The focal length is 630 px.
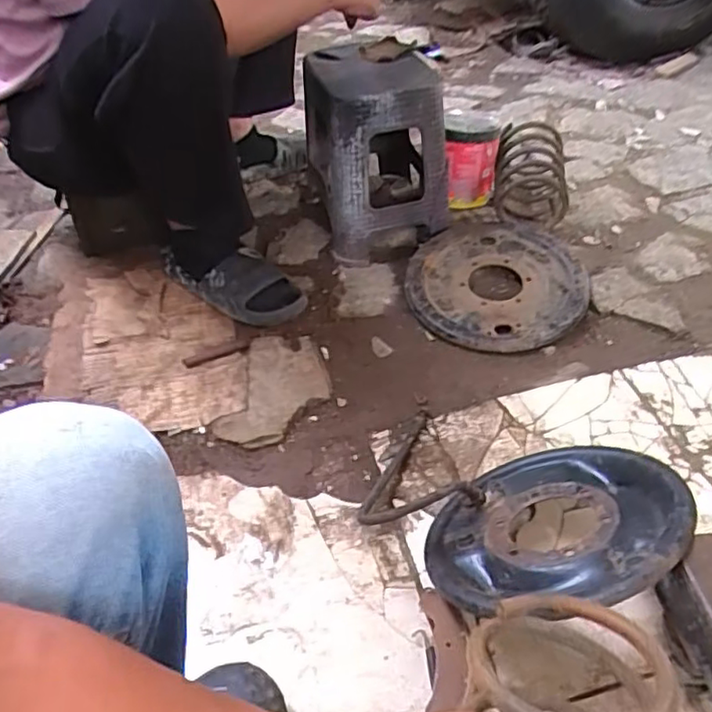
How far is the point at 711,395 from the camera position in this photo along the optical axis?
907 millimetres

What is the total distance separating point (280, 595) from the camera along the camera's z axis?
0.728 meters

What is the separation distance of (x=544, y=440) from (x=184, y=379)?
535 millimetres

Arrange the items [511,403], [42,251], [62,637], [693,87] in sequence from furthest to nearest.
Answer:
[693,87]
[42,251]
[511,403]
[62,637]

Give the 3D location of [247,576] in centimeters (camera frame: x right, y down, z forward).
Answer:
(-12.7, 26.0, 74.6)

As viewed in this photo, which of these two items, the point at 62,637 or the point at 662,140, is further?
the point at 662,140

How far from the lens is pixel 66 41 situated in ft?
2.620

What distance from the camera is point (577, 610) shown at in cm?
42.8

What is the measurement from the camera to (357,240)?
114.5cm

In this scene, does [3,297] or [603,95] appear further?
[603,95]

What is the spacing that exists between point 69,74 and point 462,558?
29.15 inches

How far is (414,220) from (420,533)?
0.605 m

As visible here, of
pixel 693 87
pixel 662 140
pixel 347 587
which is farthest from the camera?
pixel 693 87

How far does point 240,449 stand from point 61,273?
53.6cm

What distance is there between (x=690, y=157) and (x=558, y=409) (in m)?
0.838

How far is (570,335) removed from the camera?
3.266ft

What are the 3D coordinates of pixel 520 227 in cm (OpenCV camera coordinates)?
(29.7, -23.2, 114.1)

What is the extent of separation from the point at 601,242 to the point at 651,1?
0.899 meters

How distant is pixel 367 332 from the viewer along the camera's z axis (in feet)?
3.445

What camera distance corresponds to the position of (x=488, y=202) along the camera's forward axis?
127.3 centimetres

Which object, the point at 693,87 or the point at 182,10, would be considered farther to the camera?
the point at 693,87

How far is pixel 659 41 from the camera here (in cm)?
171.7

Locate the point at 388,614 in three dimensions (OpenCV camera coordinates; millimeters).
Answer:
(36, 288, 705)
